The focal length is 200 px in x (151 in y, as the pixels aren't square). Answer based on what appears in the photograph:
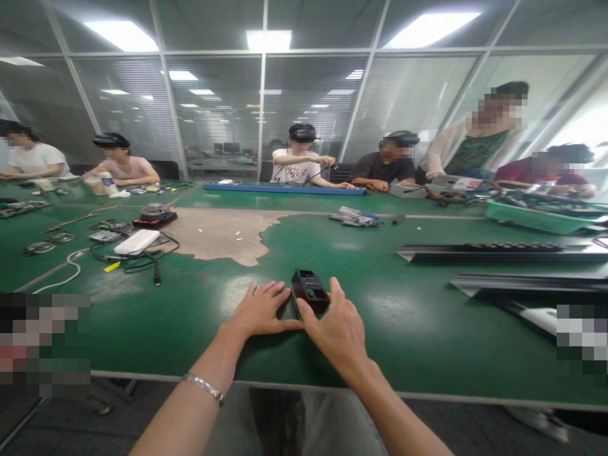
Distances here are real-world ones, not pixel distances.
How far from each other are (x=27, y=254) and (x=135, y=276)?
0.425m

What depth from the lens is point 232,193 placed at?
1349 mm

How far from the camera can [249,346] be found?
33.9 centimetres

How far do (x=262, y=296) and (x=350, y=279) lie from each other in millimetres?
258

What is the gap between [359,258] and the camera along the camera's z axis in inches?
27.13

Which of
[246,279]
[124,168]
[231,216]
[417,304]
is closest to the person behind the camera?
[246,279]

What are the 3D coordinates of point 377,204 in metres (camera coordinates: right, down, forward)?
(0.525, -0.242, 1.706)

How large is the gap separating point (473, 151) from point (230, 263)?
2393 mm

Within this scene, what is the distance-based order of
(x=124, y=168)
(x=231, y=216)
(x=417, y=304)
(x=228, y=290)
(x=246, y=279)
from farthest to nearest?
(x=124, y=168)
(x=231, y=216)
(x=417, y=304)
(x=246, y=279)
(x=228, y=290)

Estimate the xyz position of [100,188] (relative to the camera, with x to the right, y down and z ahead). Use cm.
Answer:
(-135.2, -35.4, 101.2)

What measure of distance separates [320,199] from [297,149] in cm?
59.2

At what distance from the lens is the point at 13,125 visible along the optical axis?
1212 millimetres

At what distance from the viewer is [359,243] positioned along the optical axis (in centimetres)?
79.6

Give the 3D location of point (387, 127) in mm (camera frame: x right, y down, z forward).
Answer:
(2695, -4549, 7656)

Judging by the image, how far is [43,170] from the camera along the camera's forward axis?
5.049ft

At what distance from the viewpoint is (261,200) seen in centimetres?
292.2

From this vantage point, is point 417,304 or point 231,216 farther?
point 231,216

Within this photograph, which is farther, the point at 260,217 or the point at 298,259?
the point at 260,217

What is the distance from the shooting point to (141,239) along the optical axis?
1.715ft

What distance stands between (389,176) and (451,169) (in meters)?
0.448

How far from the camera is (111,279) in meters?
0.393

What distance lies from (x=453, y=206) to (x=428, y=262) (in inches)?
40.44

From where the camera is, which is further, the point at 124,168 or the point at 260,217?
the point at 124,168
